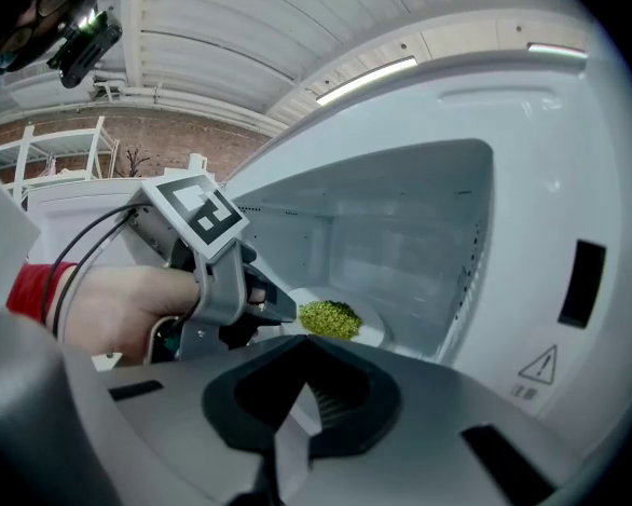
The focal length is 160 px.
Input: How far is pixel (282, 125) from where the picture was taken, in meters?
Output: Depth: 1.95m.
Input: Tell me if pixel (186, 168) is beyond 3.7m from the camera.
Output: nope
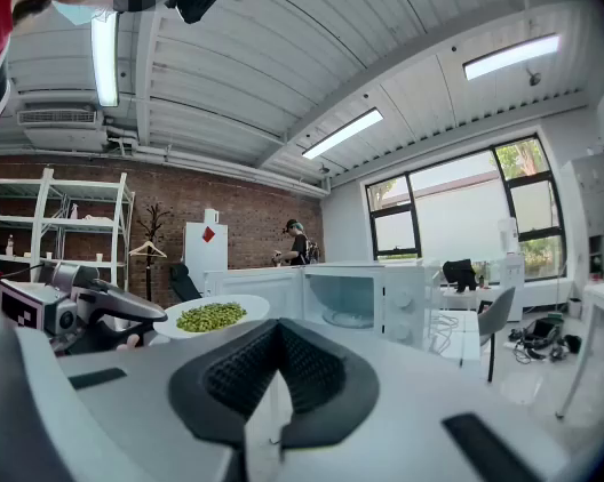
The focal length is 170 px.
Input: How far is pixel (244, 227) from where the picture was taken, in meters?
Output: Depth: 2.73m.
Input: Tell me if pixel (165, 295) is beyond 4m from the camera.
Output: nope
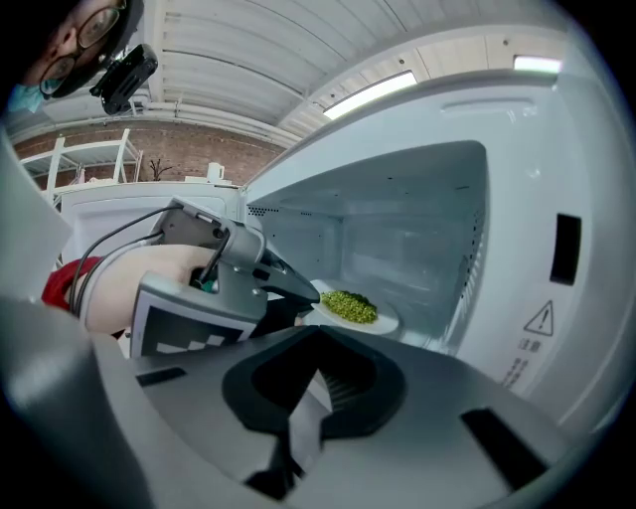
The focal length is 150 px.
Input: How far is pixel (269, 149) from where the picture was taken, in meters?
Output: Depth: 2.19m.
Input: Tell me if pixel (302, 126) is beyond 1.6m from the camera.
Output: yep
